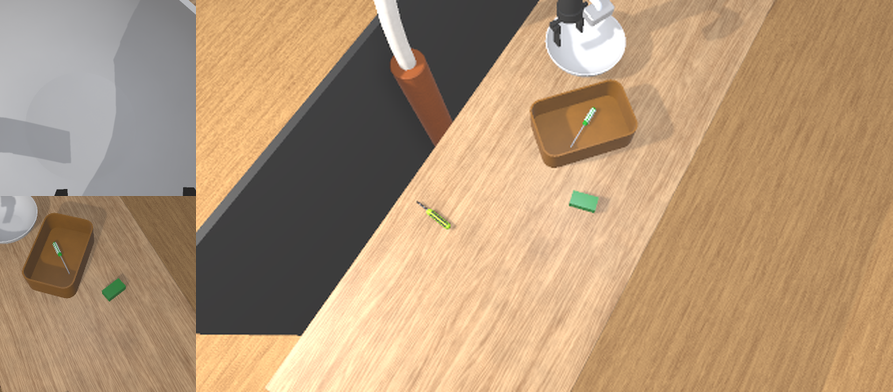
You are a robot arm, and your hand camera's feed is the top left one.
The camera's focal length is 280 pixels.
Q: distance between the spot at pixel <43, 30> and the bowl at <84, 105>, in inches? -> Estimated: 2.3 inches.
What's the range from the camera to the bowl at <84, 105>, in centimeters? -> I'd estimate 19.9 centimeters.
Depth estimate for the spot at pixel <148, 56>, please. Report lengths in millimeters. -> 182 millimeters from the camera.
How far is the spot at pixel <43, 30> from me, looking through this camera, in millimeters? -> Looks like 180 millimeters.
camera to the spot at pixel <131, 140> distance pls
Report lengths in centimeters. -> It's about 20.1 centimeters away.
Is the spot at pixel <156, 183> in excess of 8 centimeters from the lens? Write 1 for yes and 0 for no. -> 1
